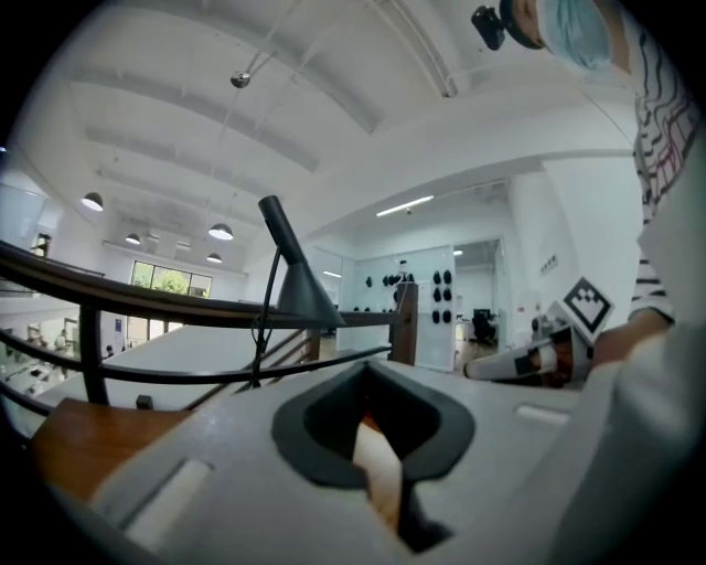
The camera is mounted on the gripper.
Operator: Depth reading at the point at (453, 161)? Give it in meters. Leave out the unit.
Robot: 1.20
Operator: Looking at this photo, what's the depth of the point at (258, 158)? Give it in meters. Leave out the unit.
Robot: 2.65
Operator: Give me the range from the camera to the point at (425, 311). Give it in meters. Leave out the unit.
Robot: 3.23
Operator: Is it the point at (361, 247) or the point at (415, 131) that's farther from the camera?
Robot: point at (361, 247)
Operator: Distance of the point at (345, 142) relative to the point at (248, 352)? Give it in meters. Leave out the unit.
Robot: 3.50
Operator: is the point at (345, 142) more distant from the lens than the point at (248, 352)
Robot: yes
